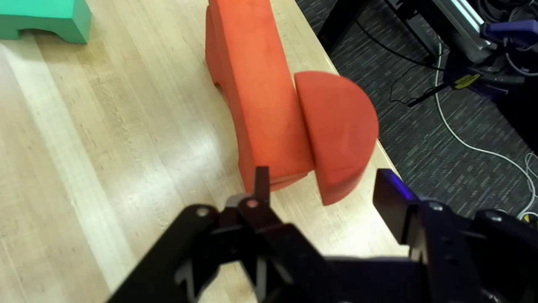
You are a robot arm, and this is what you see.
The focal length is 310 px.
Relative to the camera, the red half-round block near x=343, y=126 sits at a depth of one hundred eighty-four millimetres.
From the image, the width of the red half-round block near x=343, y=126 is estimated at forty-three millimetres.
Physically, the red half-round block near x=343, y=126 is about seventy-five millimetres in length.
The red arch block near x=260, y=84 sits one hundred ninety-seven millimetres from the camera.
